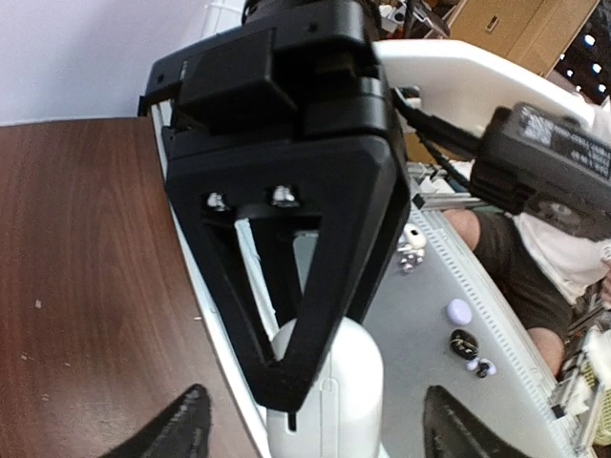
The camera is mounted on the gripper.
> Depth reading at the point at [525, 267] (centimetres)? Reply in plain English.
I'd say 79.4 centimetres.
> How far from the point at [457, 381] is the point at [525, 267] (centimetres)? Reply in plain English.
They're about 56.9 centimetres apart.
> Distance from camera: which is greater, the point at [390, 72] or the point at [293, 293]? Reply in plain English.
The farther one is the point at [293, 293].
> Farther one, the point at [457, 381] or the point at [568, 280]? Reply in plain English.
My answer is the point at [568, 280].
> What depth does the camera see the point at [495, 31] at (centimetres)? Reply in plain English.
About 199.2 centimetres from the camera.
